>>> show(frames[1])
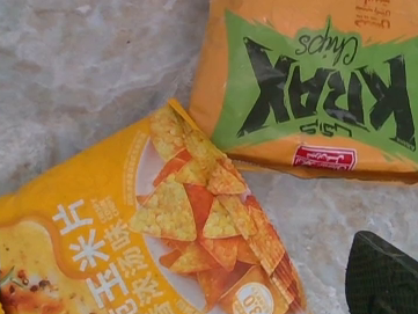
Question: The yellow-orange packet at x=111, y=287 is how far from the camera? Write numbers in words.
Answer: twenty-two centimetres

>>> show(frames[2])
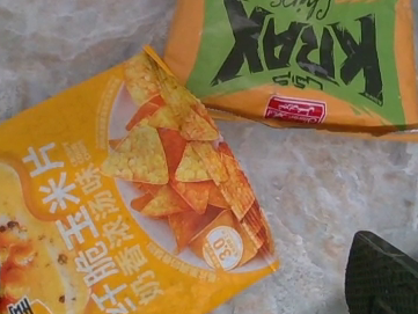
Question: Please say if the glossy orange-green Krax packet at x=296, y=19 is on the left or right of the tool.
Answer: right

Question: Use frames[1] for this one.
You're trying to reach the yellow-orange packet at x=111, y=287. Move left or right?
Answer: left

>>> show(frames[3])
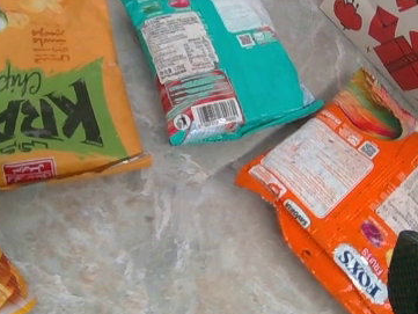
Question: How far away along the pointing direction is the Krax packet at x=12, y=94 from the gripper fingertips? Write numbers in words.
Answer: twenty centimetres

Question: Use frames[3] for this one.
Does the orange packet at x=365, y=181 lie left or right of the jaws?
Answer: right

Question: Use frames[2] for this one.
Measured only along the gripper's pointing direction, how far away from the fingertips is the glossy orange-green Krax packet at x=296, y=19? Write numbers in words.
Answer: seventeen centimetres

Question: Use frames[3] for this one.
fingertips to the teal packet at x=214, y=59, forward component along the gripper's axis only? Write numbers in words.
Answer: twenty-six centimetres

